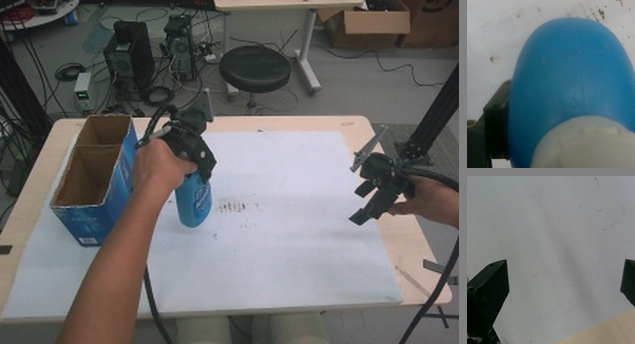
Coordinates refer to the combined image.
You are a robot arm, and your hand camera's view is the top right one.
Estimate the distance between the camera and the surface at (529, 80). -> It's 7.8 cm away.
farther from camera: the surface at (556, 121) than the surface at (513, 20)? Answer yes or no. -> no
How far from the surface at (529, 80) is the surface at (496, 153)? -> 3.8 cm
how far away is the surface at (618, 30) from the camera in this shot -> About 27.0 cm from the camera.
